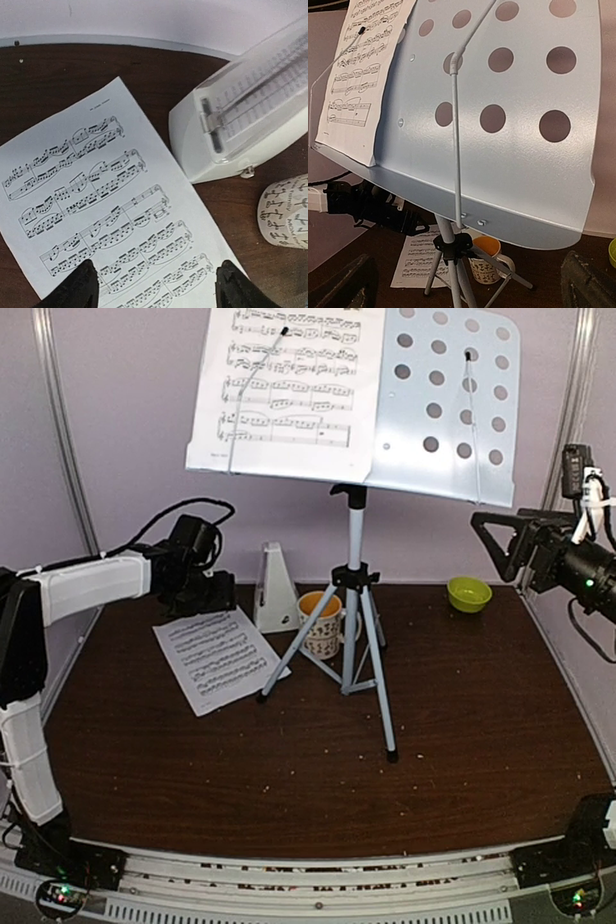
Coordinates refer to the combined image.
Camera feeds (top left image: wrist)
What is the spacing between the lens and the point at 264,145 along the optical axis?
6.29 inches

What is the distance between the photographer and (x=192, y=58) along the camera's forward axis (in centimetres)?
29.6

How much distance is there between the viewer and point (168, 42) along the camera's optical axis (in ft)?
1.00

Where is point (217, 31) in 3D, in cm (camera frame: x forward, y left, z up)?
(28.7, -9.8, 18.8)

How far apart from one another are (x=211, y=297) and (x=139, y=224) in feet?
0.41

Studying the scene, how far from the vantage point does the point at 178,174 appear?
0.789ft

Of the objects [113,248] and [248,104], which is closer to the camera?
[248,104]

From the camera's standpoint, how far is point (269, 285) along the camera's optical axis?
22.4 centimetres

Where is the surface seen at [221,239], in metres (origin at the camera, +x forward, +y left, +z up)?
(0.230, -0.079, -0.099)

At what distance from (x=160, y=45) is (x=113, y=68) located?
86mm

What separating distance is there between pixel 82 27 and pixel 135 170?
8.98 inches

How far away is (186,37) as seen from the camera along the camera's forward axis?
301mm

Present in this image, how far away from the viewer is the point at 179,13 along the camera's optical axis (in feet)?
0.85

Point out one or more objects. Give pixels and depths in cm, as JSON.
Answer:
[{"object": "metronome", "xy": [257, 103], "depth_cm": 14.1}, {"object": "table page", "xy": [91, 198], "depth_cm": 21.6}]

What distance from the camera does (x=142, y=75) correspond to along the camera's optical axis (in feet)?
0.89

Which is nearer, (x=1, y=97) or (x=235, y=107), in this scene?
(x=235, y=107)

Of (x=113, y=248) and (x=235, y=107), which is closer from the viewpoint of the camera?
(x=235, y=107)

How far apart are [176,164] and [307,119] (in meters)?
0.15
